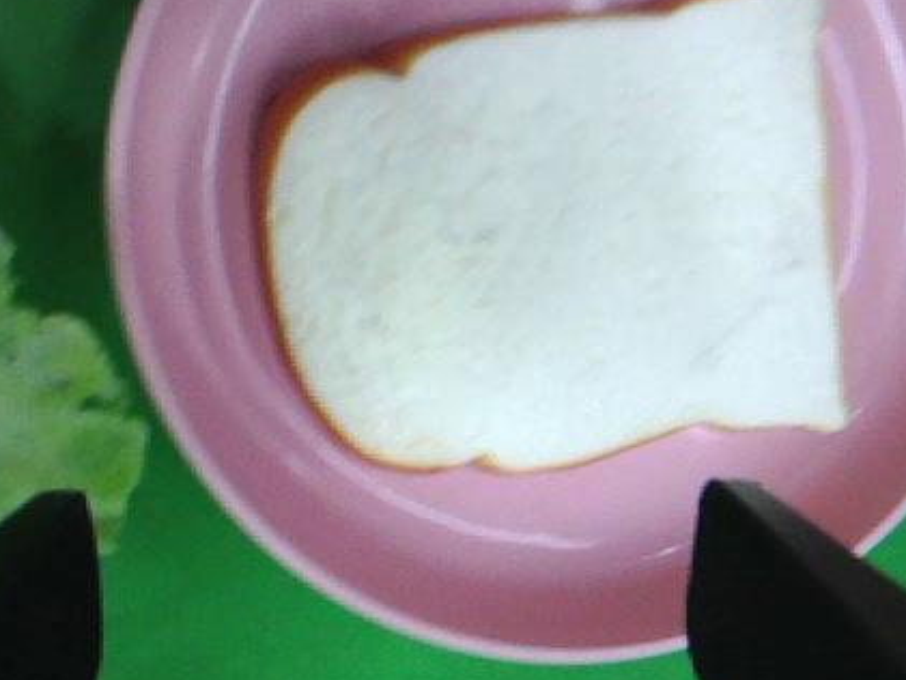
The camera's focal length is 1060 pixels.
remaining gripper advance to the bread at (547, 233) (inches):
4.4
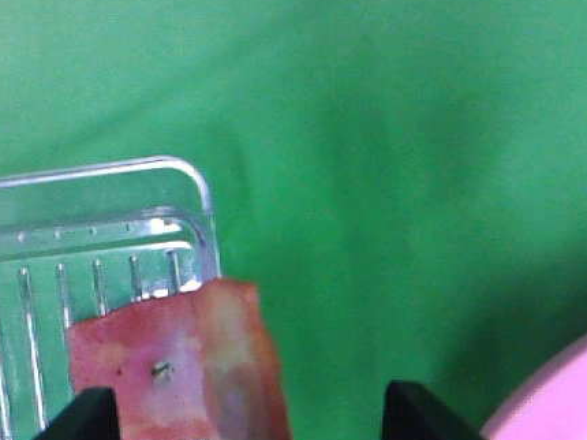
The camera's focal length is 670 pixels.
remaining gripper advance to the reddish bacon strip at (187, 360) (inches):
2.8
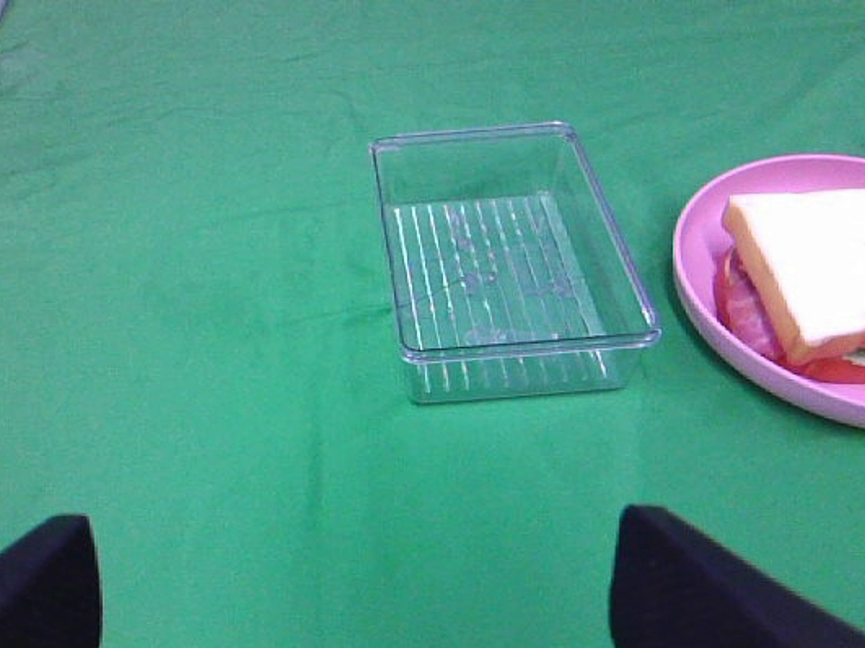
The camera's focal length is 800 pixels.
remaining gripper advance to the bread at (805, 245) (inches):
12.9
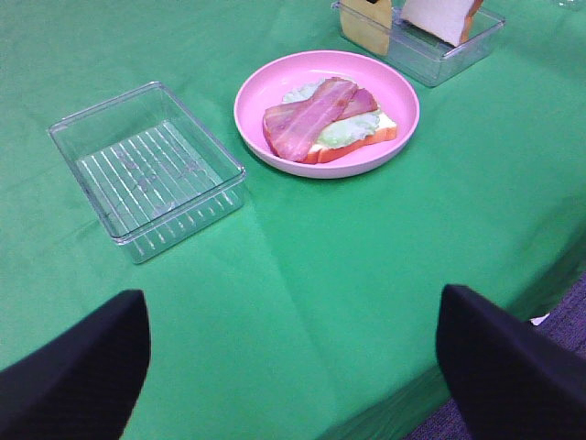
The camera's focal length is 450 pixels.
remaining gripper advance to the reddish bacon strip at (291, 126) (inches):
15.5
